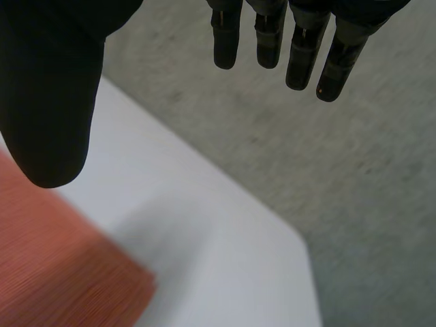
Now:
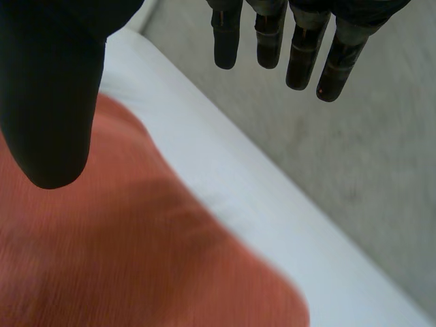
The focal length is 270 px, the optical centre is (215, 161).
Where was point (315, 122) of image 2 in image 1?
[214, 111]
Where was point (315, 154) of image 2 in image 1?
[218, 142]
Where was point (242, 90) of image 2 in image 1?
[140, 80]
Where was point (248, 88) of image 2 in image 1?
[146, 78]
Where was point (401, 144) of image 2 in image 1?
[292, 127]
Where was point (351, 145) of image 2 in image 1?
[250, 131]
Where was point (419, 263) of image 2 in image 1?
[317, 235]
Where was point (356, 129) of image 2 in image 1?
[252, 115]
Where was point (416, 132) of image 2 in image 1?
[303, 115]
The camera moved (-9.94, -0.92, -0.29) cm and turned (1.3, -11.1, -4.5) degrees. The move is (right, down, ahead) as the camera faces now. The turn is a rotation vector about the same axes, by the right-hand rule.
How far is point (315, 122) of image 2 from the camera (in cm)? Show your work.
Match in image 1: (214, 111)
Lens distortion: small
With the camera's turn undone = (214, 111) rotated by (-1.3, 11.1, 4.5) degrees = (271, 119)
Parallax in x = 271 - 315 = -44 px
Pixels from centre = 271 - 215 = 56 px
Depth = (focal length * move right - pixels from centre * move ahead) / parallax = (270 * (-9.94) - 56 * (-0.29)) / (-44) = (-2683.8 - (-16.24)) / (-44) = -2667.56 / (-44) = 60.6 cm
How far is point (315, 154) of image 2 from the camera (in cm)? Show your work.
Match in image 1: (218, 142)
Lens distortion: small
With the camera's turn undone = (218, 142) rotated by (-1.3, 11.1, 4.5) degrees = (272, 150)
Parallax in x = 272 - 315 = -43 px
Pixels from centre = 272 - 215 = 57 px
Depth = (focal length * move right - pixels from centre * move ahead) / parallax = (270 * (-9.94) - 57 * (-0.29)) / (-43) = (-2683.8 - (-16.53)) / (-43) = -2667.27 / (-43) = 62.0 cm
